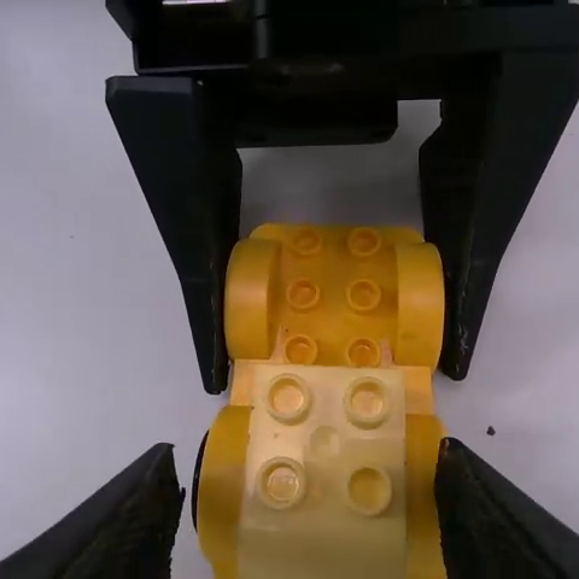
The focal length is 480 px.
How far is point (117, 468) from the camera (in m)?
0.137
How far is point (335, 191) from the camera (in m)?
0.167
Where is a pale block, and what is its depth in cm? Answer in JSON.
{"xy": [326, 463], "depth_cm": 10.2}
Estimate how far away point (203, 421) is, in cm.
14.0
